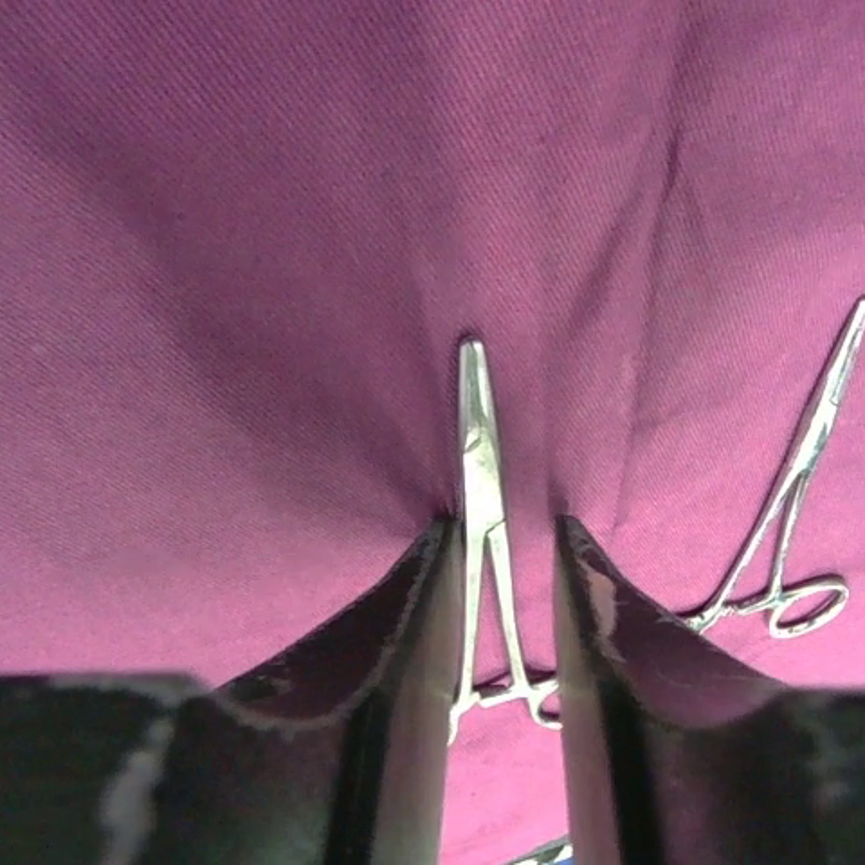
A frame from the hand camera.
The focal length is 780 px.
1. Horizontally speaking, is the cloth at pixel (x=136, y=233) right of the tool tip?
No
